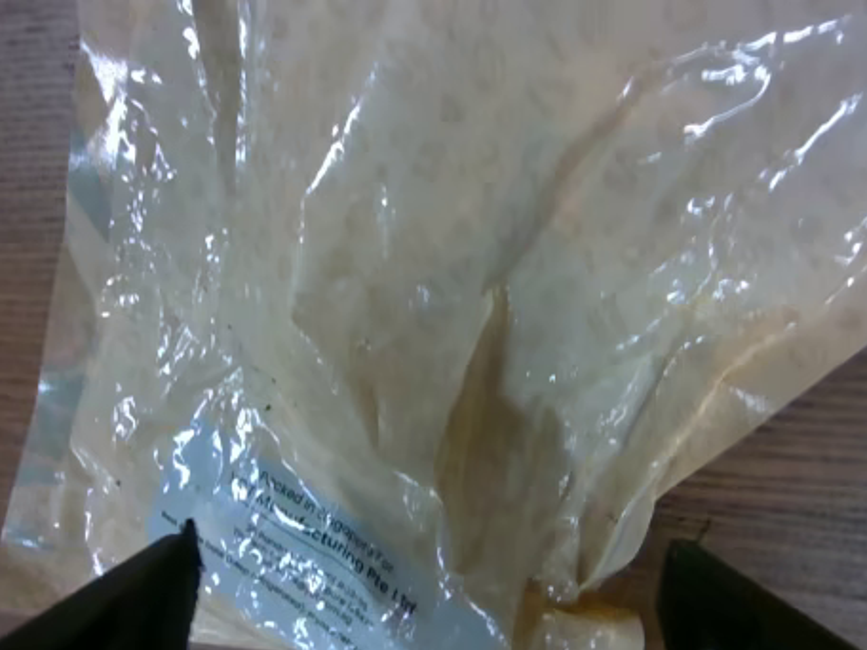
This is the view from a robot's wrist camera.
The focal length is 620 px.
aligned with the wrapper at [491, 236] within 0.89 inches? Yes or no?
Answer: No.
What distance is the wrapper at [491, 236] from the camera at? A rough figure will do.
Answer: 4 inches.
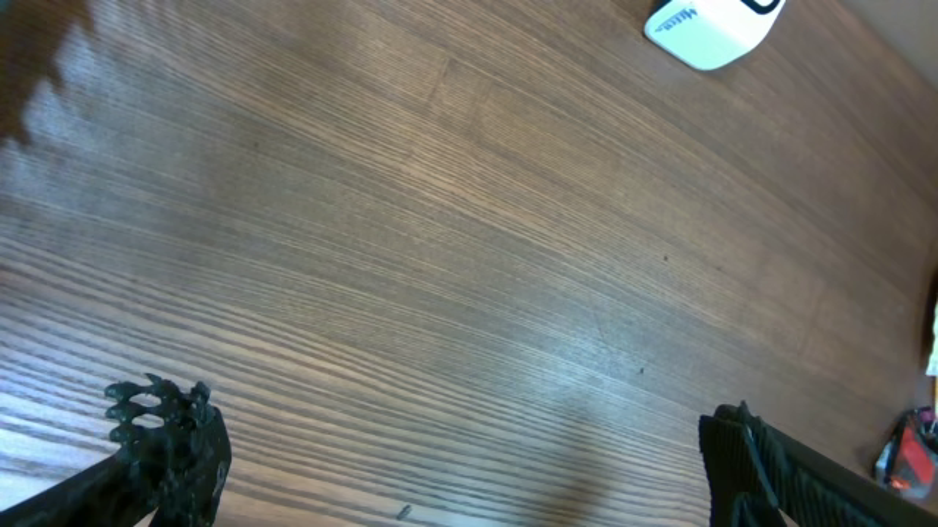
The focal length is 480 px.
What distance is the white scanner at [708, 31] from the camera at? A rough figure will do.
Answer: 15 inches.
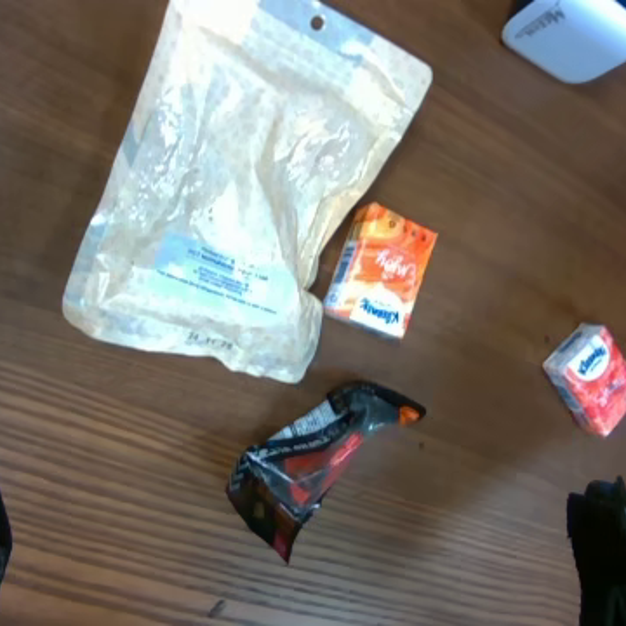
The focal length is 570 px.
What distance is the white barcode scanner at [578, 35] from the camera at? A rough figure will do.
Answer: 15 inches.
